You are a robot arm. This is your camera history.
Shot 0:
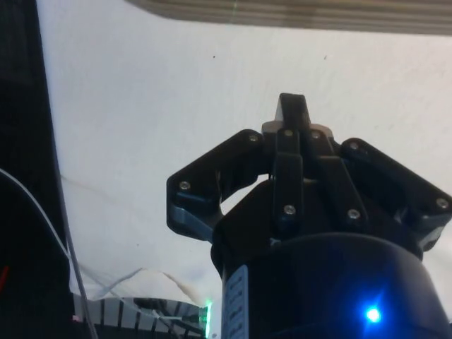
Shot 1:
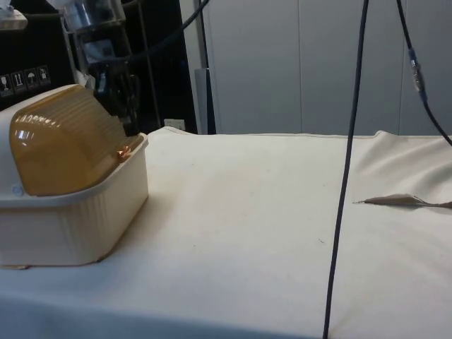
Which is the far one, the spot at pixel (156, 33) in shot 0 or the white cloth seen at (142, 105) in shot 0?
white cloth seen at (142, 105) in shot 0
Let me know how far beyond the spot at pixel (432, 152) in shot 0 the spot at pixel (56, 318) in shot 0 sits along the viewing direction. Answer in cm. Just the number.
48.5
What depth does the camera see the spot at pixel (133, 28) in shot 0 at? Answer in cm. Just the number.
44.0
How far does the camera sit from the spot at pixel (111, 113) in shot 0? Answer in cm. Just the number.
52.4
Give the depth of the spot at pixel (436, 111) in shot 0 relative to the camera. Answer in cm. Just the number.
49.4
